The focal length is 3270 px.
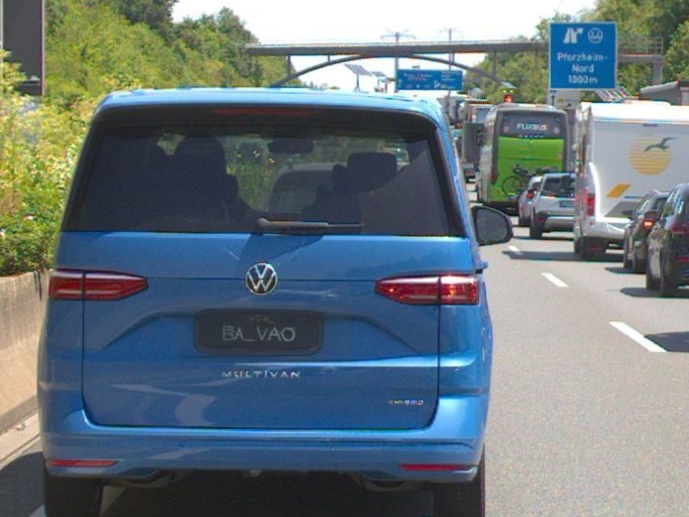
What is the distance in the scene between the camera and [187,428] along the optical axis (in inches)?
516

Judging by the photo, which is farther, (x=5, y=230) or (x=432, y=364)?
(x=5, y=230)

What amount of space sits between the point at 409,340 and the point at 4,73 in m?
10.6

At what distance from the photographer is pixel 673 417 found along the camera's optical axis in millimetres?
20621

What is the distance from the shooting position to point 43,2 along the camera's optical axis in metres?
27.9

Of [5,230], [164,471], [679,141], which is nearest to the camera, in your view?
[164,471]

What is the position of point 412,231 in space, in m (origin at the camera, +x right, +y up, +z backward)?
(0.27, 0.11, -13.07)

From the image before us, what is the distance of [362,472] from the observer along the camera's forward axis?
513 inches

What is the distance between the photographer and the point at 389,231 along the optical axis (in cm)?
1305

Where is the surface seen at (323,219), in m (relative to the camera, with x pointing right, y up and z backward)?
(-0.08, 0.15, -13.19)

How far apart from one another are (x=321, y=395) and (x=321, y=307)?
0.35 meters

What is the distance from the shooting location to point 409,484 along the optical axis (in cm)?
1308

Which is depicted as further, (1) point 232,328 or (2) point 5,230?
(2) point 5,230

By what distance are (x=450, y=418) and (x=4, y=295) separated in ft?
23.8

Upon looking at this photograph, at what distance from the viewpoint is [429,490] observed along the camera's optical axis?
13572 mm

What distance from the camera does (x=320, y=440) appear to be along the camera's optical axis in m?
13.1

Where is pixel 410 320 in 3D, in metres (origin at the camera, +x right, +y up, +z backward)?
(0.26, -0.24, -13.08)

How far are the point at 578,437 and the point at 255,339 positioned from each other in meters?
6.37

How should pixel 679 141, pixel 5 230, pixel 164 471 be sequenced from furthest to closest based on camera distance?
pixel 679 141 → pixel 5 230 → pixel 164 471

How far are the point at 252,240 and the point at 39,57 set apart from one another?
15149mm

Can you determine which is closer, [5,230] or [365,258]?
[365,258]

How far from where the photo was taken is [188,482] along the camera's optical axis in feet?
45.3

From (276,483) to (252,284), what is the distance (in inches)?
31.1
